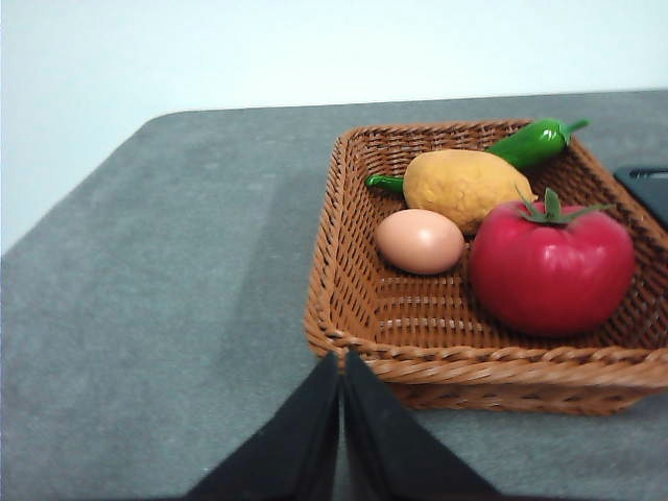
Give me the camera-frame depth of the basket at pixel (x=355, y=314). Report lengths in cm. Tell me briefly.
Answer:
26.8cm from the camera.
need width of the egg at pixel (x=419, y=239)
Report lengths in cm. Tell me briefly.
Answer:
5.8cm or so.
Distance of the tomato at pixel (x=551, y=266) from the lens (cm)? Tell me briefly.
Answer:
Looks like 23.5cm.
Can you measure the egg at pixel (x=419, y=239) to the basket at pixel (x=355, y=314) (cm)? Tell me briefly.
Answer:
Estimated: 7.2cm.
